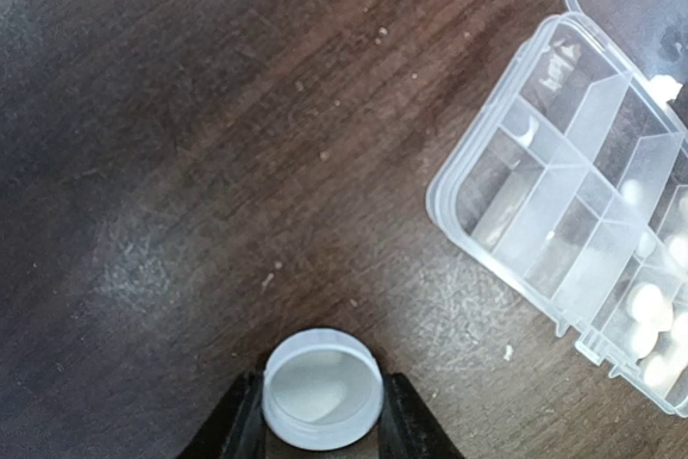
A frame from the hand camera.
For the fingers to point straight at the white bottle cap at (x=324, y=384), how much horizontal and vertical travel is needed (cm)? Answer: Right: 0.0 centimeters, up: 0.4 centimeters
